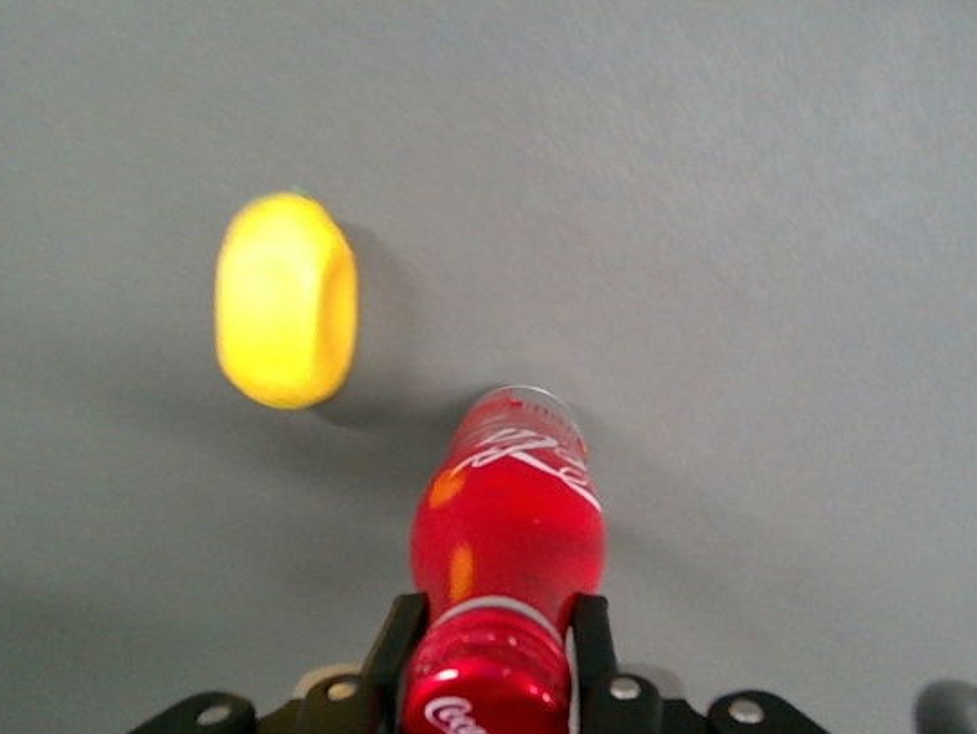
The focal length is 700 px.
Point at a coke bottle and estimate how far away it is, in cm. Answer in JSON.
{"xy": [503, 578], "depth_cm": 13.1}
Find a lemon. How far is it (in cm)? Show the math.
Position in the image: (287, 298)
Edges: (286, 193), (286, 408)
Apparent span = 408 − 193 = 215 px
Real span ≈ 7.8 cm
Depth = focal length × real span / apparent span = 700 × 7.8 / 215 = 25.4 cm
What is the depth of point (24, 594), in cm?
31.4
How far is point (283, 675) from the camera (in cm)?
32.5
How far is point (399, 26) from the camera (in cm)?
26.8
